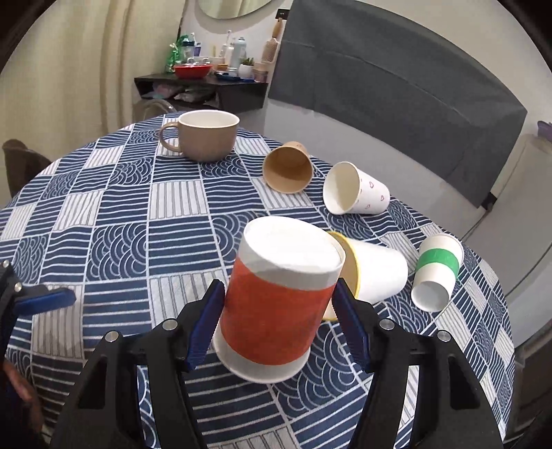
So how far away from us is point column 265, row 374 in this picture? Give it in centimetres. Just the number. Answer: 10.5
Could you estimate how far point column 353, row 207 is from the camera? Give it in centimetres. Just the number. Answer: 26.1
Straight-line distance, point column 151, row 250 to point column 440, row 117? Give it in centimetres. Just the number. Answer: 101.5
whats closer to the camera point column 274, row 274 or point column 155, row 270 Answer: point column 274, row 274
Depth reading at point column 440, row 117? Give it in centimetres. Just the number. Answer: 58.1
